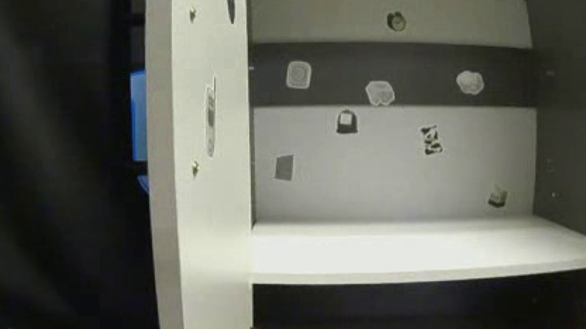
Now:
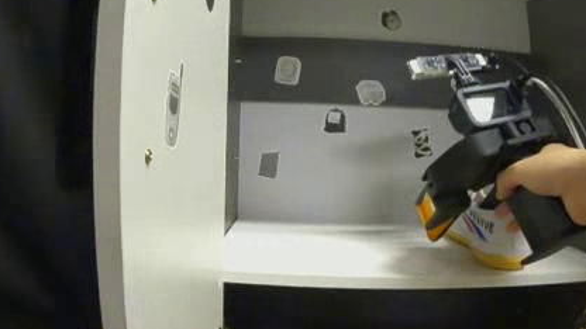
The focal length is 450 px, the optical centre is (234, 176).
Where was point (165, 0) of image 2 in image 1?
[200, 15]
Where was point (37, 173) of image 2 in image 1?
[54, 185]
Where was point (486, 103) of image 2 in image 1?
moved
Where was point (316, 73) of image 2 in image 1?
[326, 77]
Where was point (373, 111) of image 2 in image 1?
[384, 111]
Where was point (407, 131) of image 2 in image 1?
[418, 129]
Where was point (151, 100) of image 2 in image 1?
[194, 114]
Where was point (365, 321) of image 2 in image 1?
[386, 316]
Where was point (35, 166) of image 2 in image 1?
[52, 178]
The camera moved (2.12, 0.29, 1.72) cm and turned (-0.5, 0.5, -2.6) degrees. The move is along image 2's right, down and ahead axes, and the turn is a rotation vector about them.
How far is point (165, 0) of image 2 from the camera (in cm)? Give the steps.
In image 1: (200, 15)
Lens distortion: too large to triangulate
Depth ≈ 24.2 cm
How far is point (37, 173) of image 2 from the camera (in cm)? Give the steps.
In image 1: (54, 185)
Lens distortion: too large to triangulate
Depth ≈ 87.7 cm
